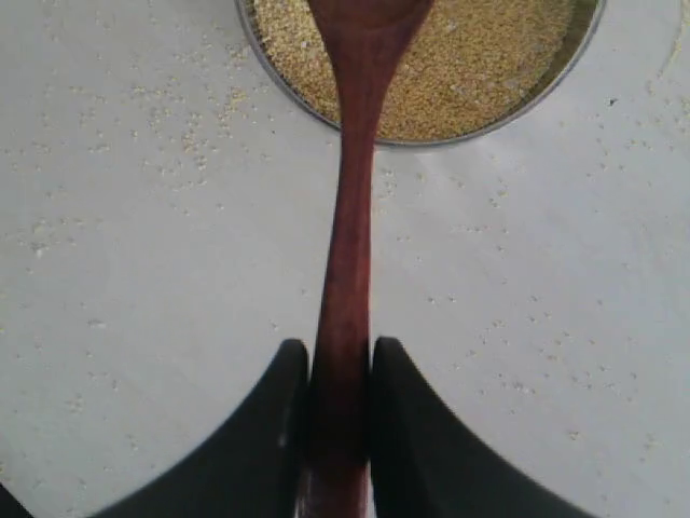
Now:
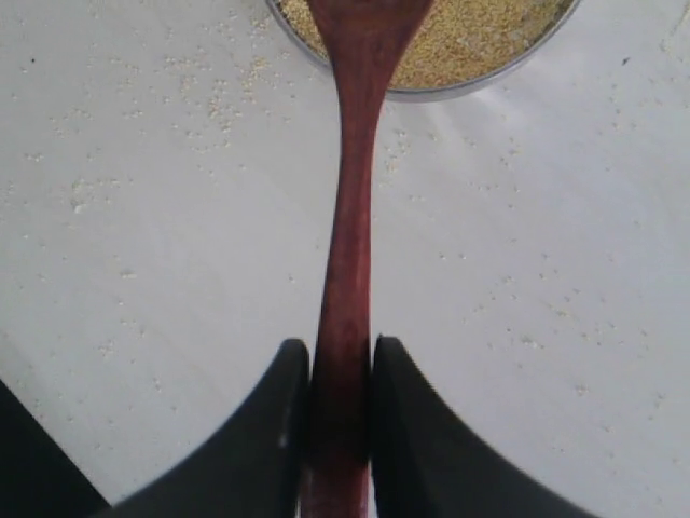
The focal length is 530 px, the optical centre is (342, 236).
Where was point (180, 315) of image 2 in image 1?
[154, 365]
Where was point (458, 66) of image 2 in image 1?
[452, 114]
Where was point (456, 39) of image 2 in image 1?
[449, 86]
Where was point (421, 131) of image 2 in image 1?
[408, 170]
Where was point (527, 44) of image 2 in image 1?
[523, 94]
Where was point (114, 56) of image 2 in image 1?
[77, 86]
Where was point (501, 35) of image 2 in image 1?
[496, 83]
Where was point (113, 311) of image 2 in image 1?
[80, 362]
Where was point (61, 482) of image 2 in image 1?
out of view
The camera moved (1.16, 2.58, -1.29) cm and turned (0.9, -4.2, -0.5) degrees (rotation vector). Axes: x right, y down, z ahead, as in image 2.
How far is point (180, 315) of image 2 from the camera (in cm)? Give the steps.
Same point in image 1: (154, 365)
Lens distortion: small
Corrected for the turn = (154, 365) rotated by (-0.9, 4.2, 0.5) degrees = (195, 369)
Parallax in y = 369 - 315 = 54 px
Pixels from centre = 369 - 236 = 133 px
Depth = (focal length · move down - pixels from centre · move ahead) / parallax = (530 · 2.58 - 133 · (-1.29)) / 54 = (1367.4 - (-171.57)) / 54 = 1538.97 / 54 = 28.5 cm
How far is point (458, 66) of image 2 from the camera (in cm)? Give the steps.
Same point in image 1: (452, 114)
Lens distortion: small
Corrected for the turn = (452, 114) rotated by (-0.9, 4.2, 0.5) degrees = (494, 122)
Parallax in y = 122 - 66 = 56 px
Pixels from centre = 122 - 236 = -114 px
Depth = (focal length · move down - pixels from centre · move ahead) / parallax = (530 · 2.58 - (-114) · (-1.29)) / 56 = (1367.4 - 147.06) / 56 = 1220.34 / 56 = 21.8 cm
